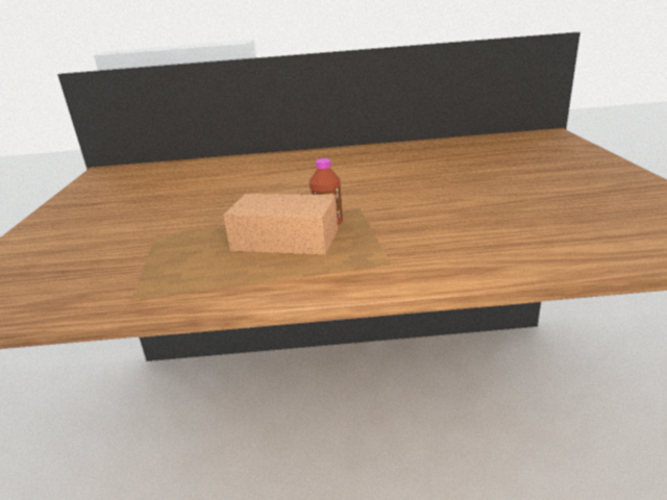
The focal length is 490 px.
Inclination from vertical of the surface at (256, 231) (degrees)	0
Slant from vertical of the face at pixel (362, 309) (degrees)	1
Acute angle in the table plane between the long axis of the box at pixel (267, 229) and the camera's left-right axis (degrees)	13
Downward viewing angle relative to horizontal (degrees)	27
